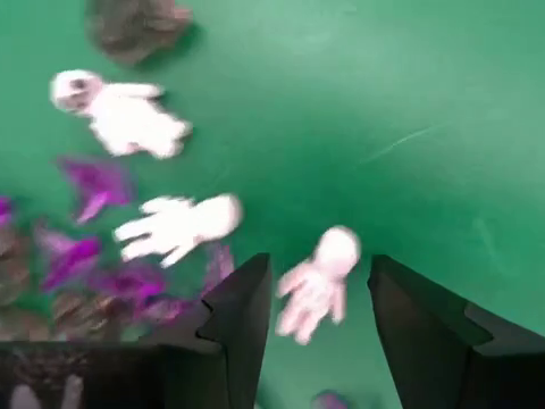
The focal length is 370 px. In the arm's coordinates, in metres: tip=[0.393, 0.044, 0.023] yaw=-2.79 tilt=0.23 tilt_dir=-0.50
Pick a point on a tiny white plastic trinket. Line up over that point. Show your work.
Tiny white plastic trinket: pixel (313, 282)
Where the gripper would land: (319, 267)
Error right in the picture ≈ -0.002 m
Error up in the picture ≈ -0.005 m
Picture right, in the arm's axes = (cos(yaw), sin(yaw)) = (cos(-2.79), sin(-2.79)) = (-0.939, -0.344)
Picture up, in the arm's axes = (-sin(yaw), cos(yaw)) = (0.344, -0.939)
Move = error right × picture right + error up × picture up = -0.002 × (-0.939, -0.344) + (-0.005) × (0.344, -0.939) = (0.000, 0.005) m
New position = tip + move = (0.393, 0.044) + (0.000, 0.005) = (0.393, 0.049) m
Length of the move = √(0.000² + 0.005²) = 0.005 m
Already lined up (within 0.02 m)? 0.005 < 0.02, so yes
